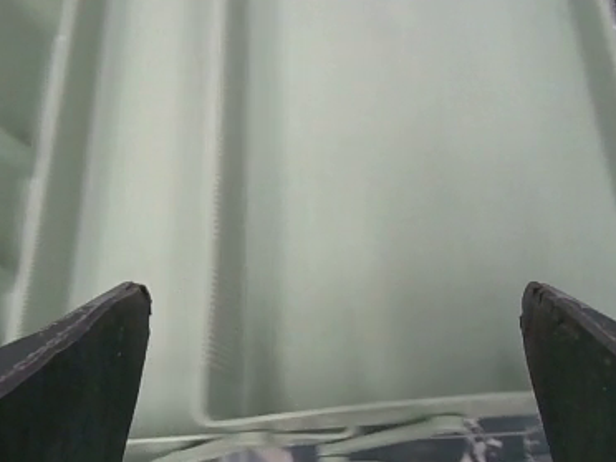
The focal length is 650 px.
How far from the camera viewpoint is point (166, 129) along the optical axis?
0.395m

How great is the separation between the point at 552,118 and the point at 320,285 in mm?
125

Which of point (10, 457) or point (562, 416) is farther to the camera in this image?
point (562, 416)

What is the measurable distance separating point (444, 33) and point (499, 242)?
10.9 centimetres

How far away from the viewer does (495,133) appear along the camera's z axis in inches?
11.10

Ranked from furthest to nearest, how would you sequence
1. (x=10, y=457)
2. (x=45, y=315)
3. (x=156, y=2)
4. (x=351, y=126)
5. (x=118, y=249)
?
(x=156, y=2) > (x=118, y=249) > (x=45, y=315) > (x=351, y=126) > (x=10, y=457)

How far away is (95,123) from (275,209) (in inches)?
7.00

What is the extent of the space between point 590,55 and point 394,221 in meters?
0.114

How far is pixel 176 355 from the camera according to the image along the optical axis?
346mm

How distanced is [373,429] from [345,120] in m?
0.137

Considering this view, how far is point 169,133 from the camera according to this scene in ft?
1.293

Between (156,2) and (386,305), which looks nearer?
(386,305)

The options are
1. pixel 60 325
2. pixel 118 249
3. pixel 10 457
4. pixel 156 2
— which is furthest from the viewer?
pixel 156 2

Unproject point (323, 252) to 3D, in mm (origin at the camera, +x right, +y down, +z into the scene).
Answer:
(7, 9, 277)

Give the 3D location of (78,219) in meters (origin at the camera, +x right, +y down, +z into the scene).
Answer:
(-0.129, -0.007, 0.374)

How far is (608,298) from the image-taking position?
0.802 feet

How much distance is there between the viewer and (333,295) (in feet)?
0.887

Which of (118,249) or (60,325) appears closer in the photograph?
(60,325)

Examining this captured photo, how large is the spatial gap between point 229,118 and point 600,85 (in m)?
0.161

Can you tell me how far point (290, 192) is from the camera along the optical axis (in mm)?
289

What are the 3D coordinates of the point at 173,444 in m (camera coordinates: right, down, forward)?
(-0.063, 0.100, 0.309)

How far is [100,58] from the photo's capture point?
1.402 ft

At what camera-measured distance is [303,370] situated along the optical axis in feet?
0.863
